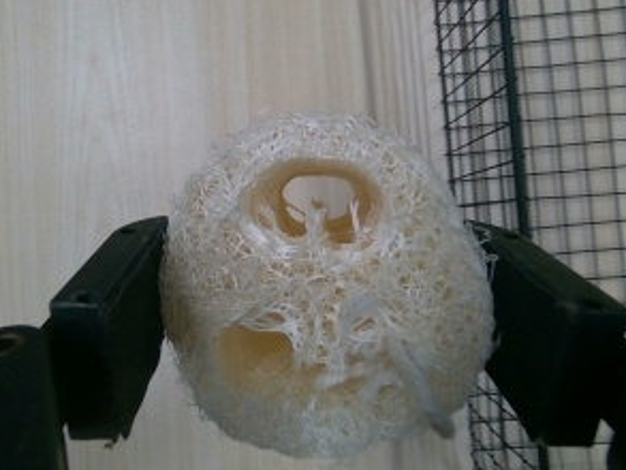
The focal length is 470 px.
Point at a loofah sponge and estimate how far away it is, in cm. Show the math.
Location: (327, 306)
Edge pixels: (166, 320), (479, 250)
Size in the image = √((479 - 166)² + (320 - 250)²) = 321 px
Physical size ≈ 5.8 cm
Distance from the camera = focal length × physical size / size in the image = 470 × 5.8 / 321 = 8.5 cm
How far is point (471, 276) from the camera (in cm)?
7.9
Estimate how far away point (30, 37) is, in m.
0.24
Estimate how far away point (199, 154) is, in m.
0.24
